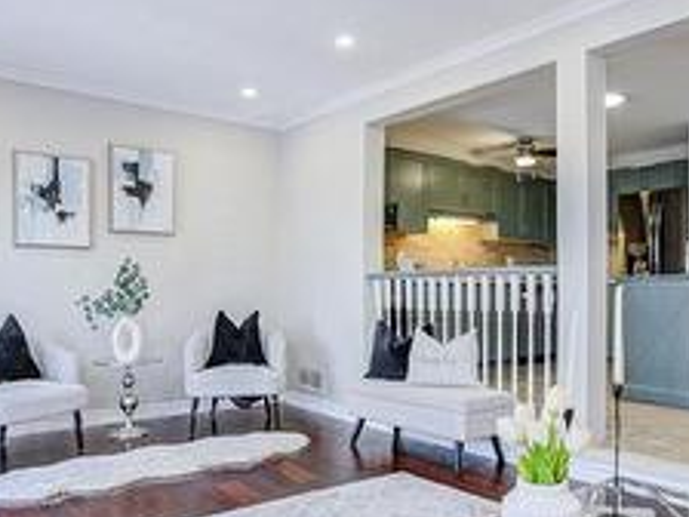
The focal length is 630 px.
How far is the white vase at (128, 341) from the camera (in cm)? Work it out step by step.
Edge pixels: (125, 316), (125, 365)
Real size ~ 33.5 cm
Apparent size = 365 - 316 = 49 px
Depth = focal length * real size / apparent size = 630 * 33.5 / 49 = 430.7 cm
